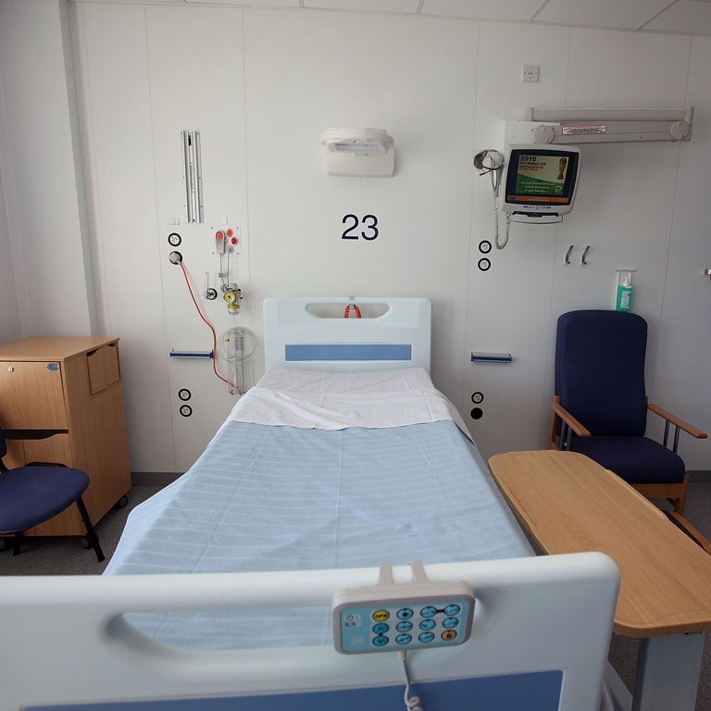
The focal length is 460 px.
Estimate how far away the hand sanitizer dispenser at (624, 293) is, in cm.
274.2
